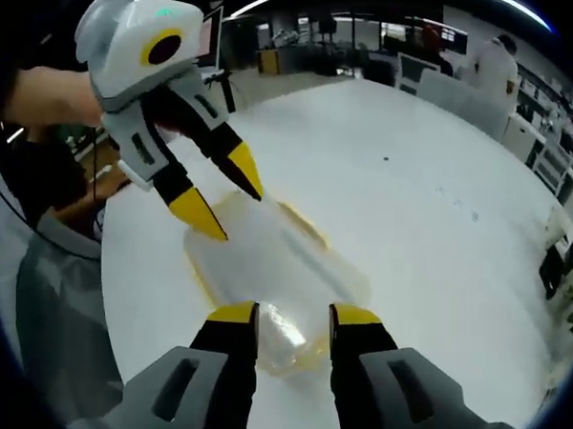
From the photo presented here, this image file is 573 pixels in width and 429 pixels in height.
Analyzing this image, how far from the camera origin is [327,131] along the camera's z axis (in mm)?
439

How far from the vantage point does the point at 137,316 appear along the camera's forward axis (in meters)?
0.201

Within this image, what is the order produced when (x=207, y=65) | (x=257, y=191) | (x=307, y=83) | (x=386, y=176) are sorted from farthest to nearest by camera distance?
(x=307, y=83)
(x=207, y=65)
(x=386, y=176)
(x=257, y=191)

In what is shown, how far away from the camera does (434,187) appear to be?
29.3 centimetres

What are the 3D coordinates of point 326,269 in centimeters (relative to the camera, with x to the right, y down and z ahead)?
(4.6, 6.5, 22.9)

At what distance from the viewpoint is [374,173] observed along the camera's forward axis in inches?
12.93

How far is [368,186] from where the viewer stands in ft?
1.011

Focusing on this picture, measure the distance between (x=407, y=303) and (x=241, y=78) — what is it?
554.7 cm

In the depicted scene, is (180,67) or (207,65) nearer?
(180,67)

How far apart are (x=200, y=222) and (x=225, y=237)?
23 millimetres

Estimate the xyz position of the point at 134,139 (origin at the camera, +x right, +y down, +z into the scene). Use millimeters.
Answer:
(-101, -50, 99)

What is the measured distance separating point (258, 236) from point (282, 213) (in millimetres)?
50

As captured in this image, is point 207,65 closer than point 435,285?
No

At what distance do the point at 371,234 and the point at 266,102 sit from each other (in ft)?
1.951

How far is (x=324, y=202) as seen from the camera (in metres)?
0.295

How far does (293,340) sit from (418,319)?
0.466 feet

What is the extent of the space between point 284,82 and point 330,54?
152.2 cm

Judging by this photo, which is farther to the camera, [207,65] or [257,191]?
[207,65]

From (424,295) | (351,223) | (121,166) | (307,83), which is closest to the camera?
(121,166)

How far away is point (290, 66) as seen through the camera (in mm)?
3966

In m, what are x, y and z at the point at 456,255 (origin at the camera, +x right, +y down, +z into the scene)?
(0.240, 0.057, 0.207)

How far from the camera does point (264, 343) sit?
18.1cm

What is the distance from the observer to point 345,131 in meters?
0.435
